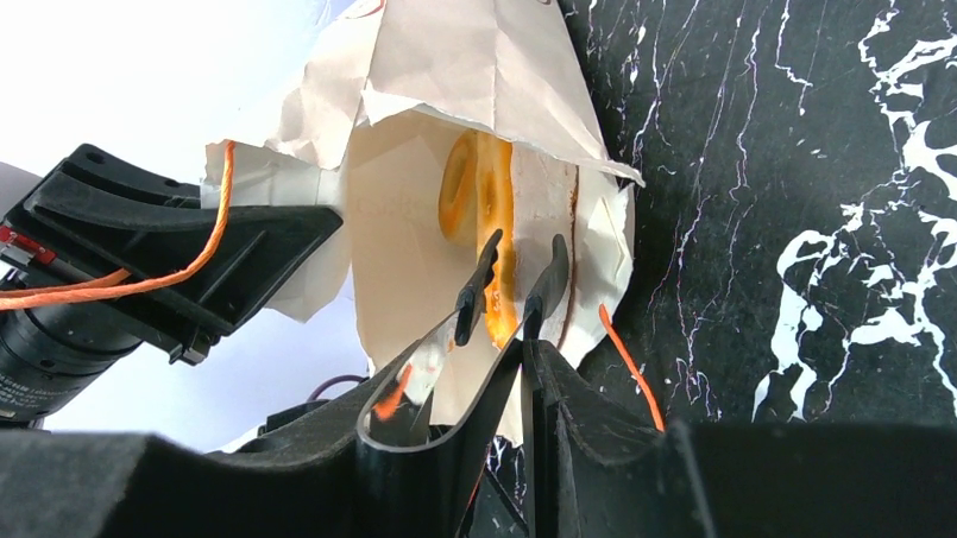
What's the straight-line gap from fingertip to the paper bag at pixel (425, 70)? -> 5.0 inches.
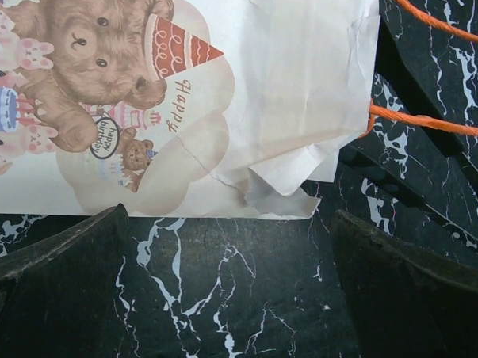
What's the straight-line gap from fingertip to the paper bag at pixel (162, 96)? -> 2.5 inches.
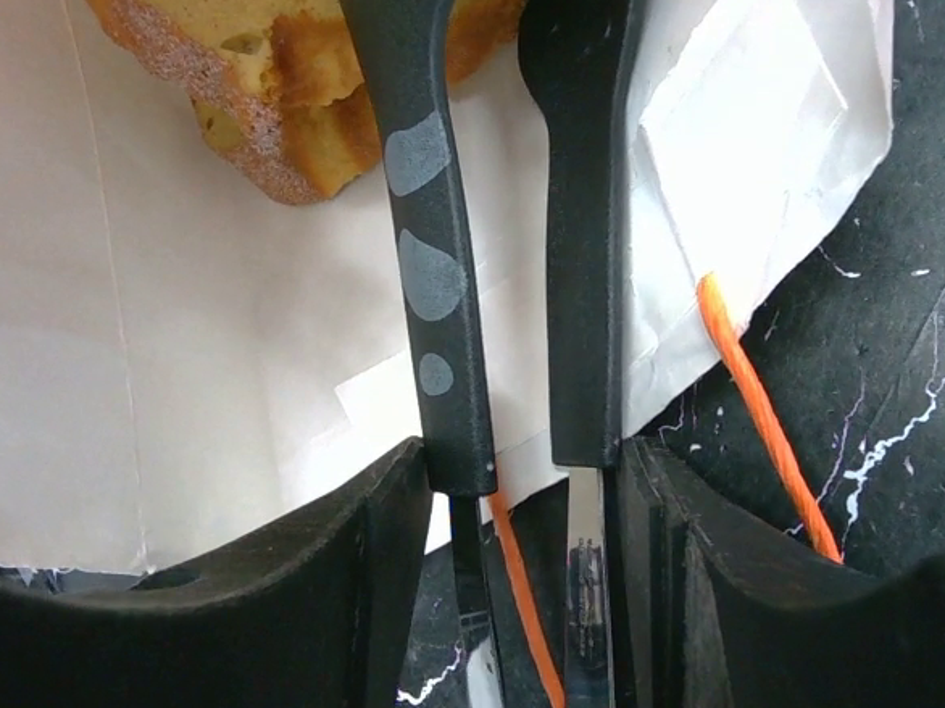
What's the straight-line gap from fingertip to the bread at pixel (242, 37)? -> 4.1 inches.
